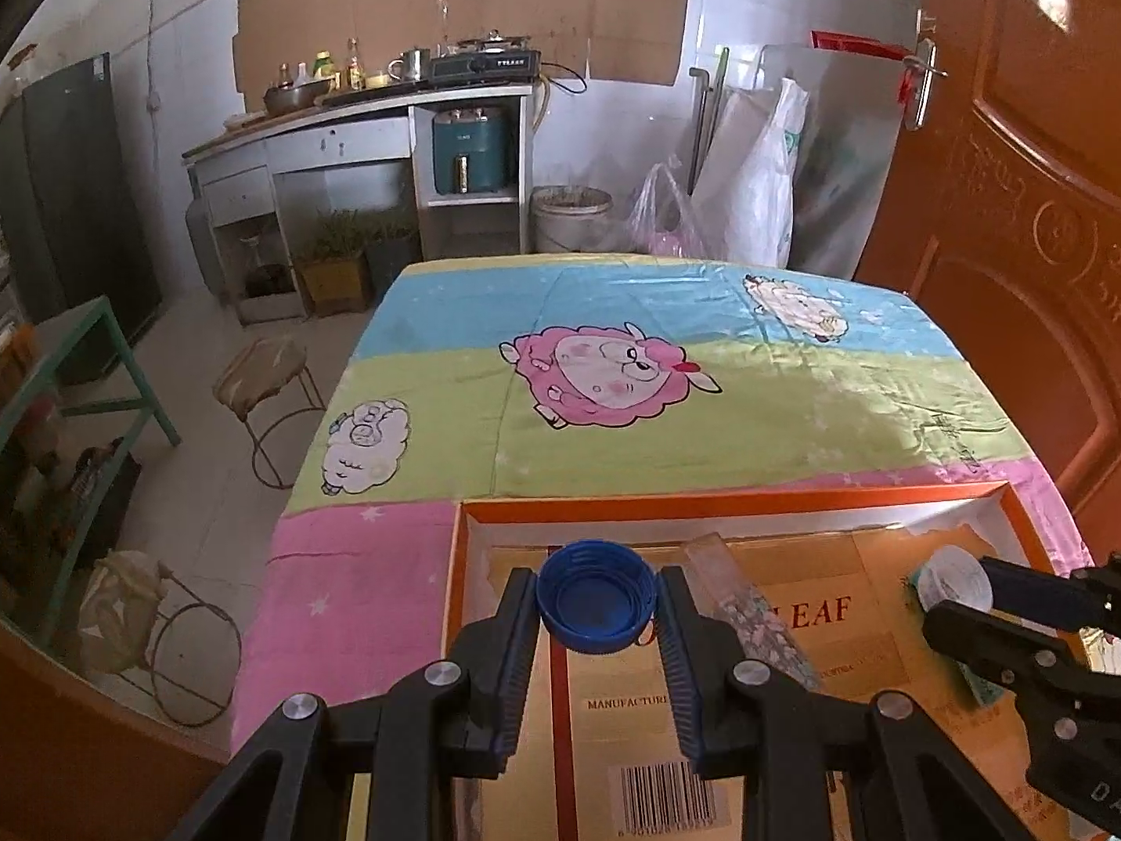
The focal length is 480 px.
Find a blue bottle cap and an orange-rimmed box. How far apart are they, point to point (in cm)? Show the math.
Blue bottle cap: pixel (594, 596), depth ≈ 11.8 cm
Orange-rimmed box: pixel (729, 503), depth ≈ 19.4 cm
Difference in the image plane ≈ 5.8 cm
Depth difference = 19.4 - 11.8 = 7.6 cm
Distance = sqrt(difference in the image plane^2 + depth difference^2) = sqrt(5.8^2 + 7.6^2) = 9.6 cm
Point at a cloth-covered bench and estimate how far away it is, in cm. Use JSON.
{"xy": [604, 396], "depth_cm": 28.0}
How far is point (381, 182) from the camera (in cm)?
138.4
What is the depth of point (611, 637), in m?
0.110
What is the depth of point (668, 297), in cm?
36.7
